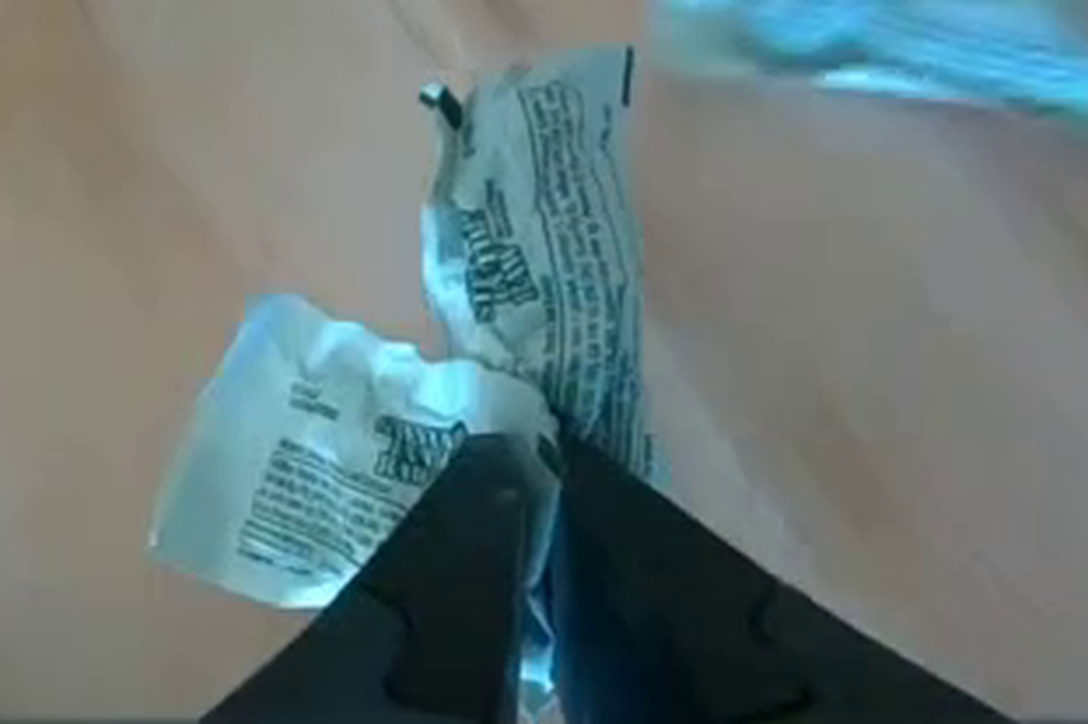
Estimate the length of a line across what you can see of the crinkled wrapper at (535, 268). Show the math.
Real size ≈ 2.4 cm
Opposite edges: (424, 277), (640, 261)
Apparent size = √((640 - 424)² + (277 - 261)²) = 217 px
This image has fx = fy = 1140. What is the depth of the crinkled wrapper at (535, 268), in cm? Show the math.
Depth = focal length · real size / apparent size = 1140 · 2.4 / 217 = 12.6 cm
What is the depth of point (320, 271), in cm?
15.5
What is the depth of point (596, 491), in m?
0.092
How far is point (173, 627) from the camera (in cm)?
15.0
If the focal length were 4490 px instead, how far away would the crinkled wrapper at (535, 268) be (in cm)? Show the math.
Depth = focal length · real size / apparent size = 4490 · 2.4 / 217 = 49.7 cm
